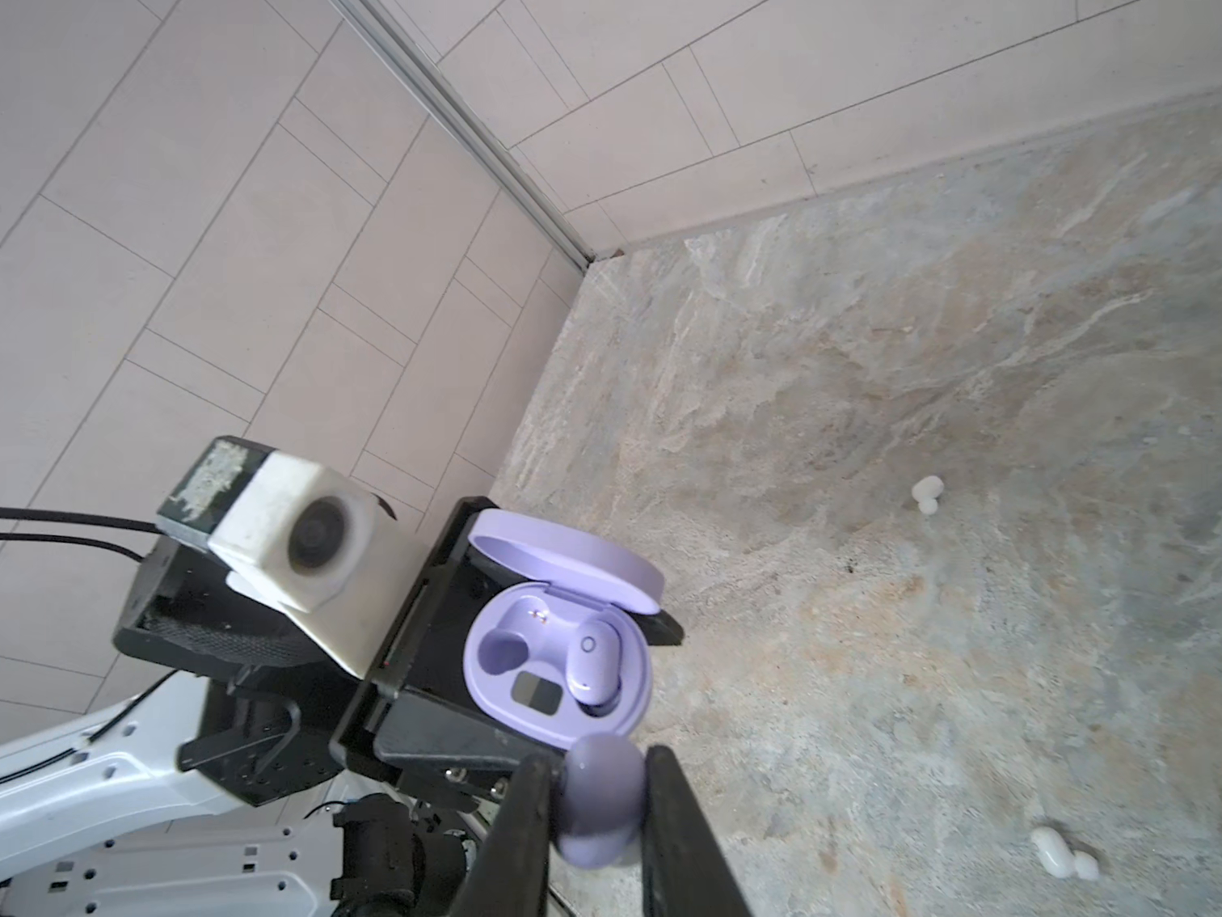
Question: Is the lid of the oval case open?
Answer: Yes, the lid of the oval case is open.

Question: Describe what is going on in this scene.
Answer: A gripper at the bottom of the view holds a lilac earbud near a matching open case, which sits in the dark jaws of another robot arm with a camera on it. One earbud is already in the case, and a couple of small white objects lie on a mottled grey and brown surface. Pale panels with thin dark lines form the background.

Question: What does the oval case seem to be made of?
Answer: Smooth plastic

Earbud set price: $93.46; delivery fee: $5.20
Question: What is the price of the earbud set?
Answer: The earbud set costs $93.46.

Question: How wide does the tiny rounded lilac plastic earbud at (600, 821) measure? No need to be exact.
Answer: 13 mm.

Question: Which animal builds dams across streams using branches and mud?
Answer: The beaver

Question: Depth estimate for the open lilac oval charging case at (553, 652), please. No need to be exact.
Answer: 165 mm.

